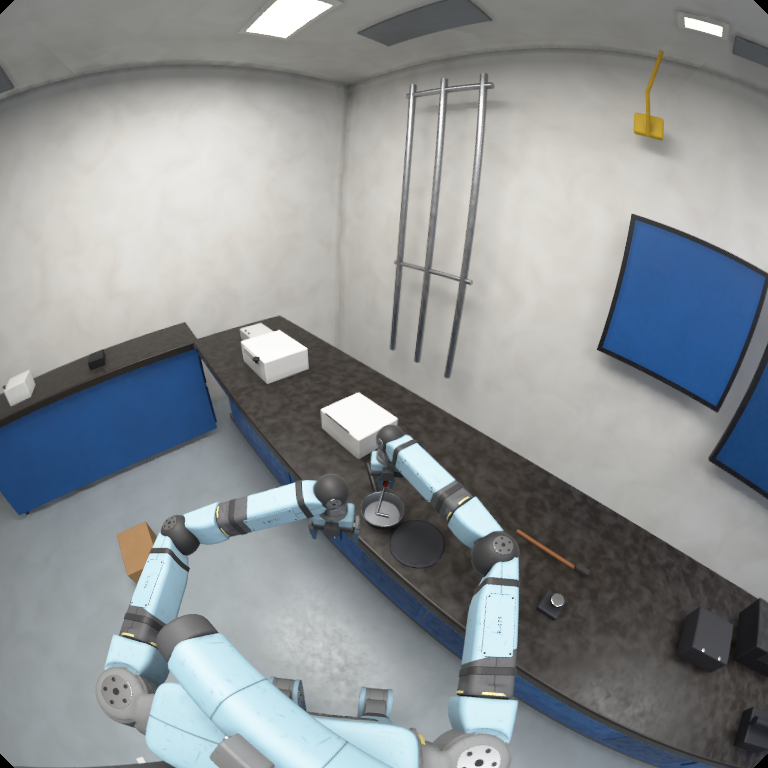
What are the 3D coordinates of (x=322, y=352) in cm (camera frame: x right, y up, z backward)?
(-40.1, 20.5, -206.3)

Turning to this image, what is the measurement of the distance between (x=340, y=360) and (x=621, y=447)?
2.08 meters

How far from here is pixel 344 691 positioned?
1.07 meters

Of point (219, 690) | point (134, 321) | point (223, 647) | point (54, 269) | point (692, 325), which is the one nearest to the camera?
point (219, 690)

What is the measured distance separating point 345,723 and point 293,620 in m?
1.50

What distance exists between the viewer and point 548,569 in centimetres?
85.0

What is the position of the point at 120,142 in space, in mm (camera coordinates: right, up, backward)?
(-2023, 1854, -1355)

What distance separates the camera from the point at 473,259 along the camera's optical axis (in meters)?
2.29

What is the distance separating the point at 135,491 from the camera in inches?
76.27

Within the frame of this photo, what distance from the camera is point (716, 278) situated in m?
0.98

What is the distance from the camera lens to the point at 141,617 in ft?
1.18

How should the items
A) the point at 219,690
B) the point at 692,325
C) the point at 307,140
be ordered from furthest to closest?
1. the point at 307,140
2. the point at 692,325
3. the point at 219,690

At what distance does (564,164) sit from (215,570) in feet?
11.12

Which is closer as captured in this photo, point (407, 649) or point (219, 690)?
point (219, 690)

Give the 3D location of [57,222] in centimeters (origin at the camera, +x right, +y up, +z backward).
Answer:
(-246.5, 121.9, -128.6)

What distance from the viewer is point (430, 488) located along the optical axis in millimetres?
689

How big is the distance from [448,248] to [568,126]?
1371mm

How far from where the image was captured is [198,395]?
7.763 ft

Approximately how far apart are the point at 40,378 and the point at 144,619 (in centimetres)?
264.5

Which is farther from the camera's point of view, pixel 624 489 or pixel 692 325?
pixel 624 489

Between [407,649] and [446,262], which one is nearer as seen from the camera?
[407,649]

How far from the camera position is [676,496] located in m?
1.55

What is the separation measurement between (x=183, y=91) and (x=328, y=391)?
2766mm
